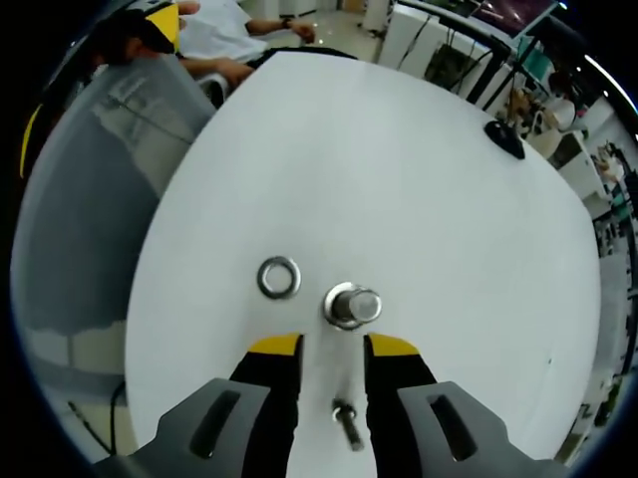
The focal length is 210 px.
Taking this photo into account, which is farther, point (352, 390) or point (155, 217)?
point (155, 217)

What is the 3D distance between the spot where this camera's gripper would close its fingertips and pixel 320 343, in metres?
0.033

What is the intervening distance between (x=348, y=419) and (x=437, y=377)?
0.091 meters

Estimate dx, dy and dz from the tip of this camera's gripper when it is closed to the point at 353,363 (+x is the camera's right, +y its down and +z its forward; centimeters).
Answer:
(1.8, 3.5, 2.4)

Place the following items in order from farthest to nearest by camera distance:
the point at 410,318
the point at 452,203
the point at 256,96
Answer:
the point at 256,96, the point at 452,203, the point at 410,318

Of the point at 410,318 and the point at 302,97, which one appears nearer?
the point at 410,318

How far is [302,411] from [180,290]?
0.490ft

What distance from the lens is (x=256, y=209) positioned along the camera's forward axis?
18.1cm

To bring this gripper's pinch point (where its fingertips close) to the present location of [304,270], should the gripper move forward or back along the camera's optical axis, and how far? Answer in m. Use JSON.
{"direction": "forward", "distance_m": 0.043}

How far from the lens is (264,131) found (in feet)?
0.689

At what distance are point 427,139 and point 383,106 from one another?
0.077 meters

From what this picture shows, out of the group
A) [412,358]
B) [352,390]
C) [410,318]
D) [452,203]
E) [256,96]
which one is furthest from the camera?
[256,96]

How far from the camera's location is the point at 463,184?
0.209m

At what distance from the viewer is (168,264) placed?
0.160m

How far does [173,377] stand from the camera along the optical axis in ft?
0.423

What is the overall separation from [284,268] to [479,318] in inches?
7.88

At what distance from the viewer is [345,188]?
7.61 inches

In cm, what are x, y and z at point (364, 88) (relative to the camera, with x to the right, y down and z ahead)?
(5.8, -23.2, 25.0)

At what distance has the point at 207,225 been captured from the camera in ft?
0.571

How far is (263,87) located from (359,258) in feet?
0.917

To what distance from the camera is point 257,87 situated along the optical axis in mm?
240

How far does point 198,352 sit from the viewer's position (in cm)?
14.1

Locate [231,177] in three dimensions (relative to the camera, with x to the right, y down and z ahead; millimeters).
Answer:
(-94, -66, 190)

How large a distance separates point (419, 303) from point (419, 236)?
0.062 meters

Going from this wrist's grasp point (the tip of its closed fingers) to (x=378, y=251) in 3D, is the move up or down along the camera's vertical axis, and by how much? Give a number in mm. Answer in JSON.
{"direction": "up", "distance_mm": 55}

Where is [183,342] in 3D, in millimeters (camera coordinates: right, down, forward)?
(-126, 88, 142)
